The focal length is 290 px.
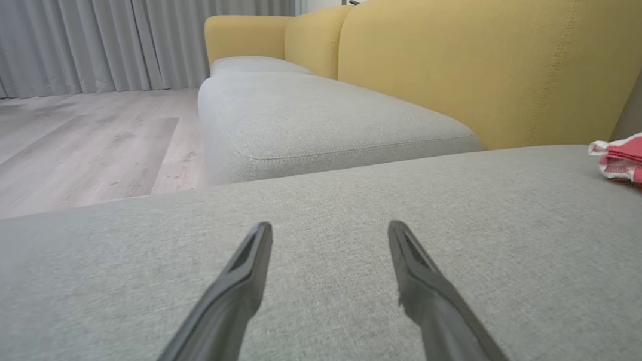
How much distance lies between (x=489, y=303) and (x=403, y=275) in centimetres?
8.9

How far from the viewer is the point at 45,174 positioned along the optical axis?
1.204 m

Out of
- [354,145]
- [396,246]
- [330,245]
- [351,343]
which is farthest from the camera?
[354,145]

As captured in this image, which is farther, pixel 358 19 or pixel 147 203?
pixel 358 19

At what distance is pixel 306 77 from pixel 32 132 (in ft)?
5.747

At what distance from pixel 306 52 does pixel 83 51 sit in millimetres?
2351

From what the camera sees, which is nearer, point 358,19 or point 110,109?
point 358,19

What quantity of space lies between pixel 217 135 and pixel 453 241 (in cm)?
57.6

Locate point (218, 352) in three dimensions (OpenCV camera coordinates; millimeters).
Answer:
(-22, 37, 61)

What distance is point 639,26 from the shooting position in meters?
0.558

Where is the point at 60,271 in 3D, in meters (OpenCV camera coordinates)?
(-0.155, 0.054, 0.167)

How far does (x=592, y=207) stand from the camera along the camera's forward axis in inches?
9.25

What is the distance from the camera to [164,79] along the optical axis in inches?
123.57

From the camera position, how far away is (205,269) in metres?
0.166

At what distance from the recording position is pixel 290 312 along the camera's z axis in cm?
13.8

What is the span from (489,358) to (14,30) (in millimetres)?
4001

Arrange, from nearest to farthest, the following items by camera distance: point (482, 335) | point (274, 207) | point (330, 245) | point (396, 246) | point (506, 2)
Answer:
1. point (482, 335)
2. point (396, 246)
3. point (330, 245)
4. point (274, 207)
5. point (506, 2)

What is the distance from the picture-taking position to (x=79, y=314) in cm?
13.8

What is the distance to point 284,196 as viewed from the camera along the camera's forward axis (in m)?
0.260

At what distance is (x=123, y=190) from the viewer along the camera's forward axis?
107.1cm

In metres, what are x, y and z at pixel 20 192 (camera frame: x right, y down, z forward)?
(-1.117, 0.041, 1.061)

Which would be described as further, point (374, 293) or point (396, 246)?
point (374, 293)

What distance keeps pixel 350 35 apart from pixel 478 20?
2.505 ft
